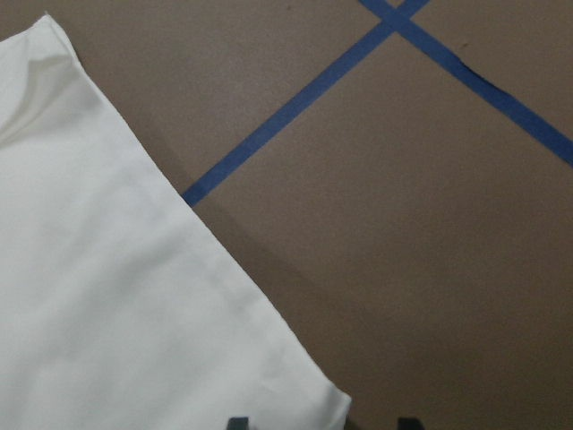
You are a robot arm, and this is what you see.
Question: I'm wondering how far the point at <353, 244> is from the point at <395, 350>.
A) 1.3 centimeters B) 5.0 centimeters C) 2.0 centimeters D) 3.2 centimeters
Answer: B

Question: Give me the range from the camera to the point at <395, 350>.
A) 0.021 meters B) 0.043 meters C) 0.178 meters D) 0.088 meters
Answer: C

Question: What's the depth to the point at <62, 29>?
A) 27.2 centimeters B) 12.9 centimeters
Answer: A

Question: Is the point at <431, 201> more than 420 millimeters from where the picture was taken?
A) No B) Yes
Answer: A

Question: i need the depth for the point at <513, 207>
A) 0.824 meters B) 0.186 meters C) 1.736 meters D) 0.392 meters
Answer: B

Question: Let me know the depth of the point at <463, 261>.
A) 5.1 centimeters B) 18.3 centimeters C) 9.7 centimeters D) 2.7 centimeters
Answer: B

